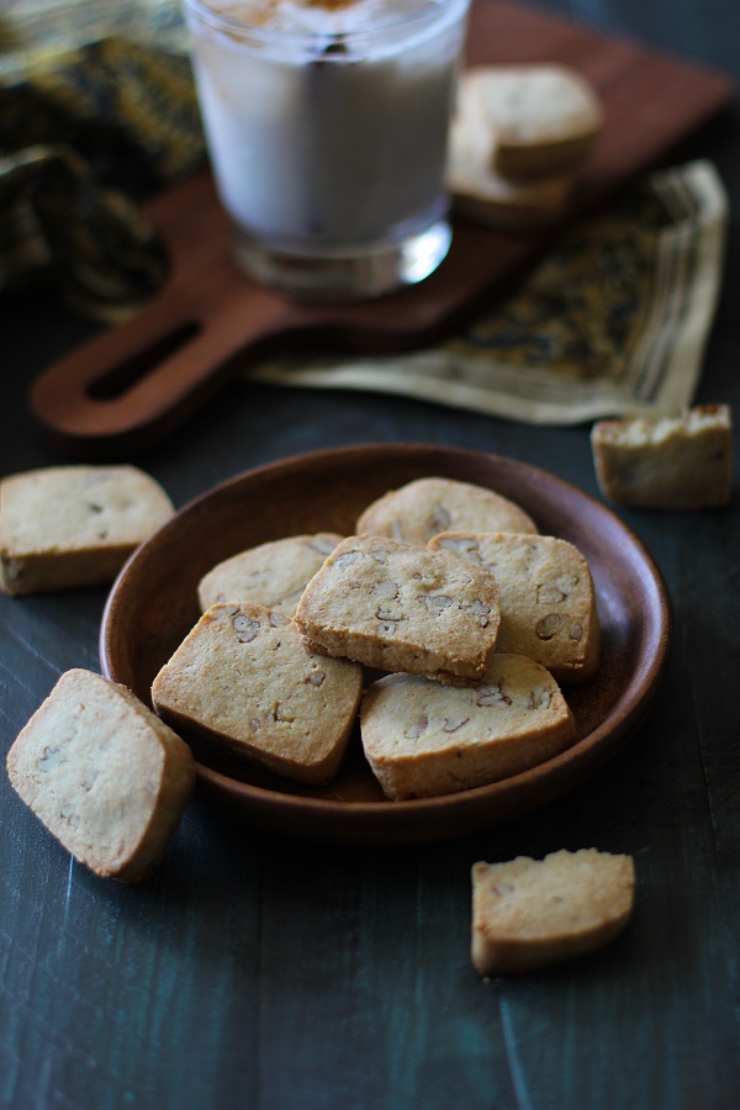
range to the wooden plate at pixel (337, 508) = 23 inches
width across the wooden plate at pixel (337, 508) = 6 inches
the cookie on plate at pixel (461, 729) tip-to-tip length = 2 inches
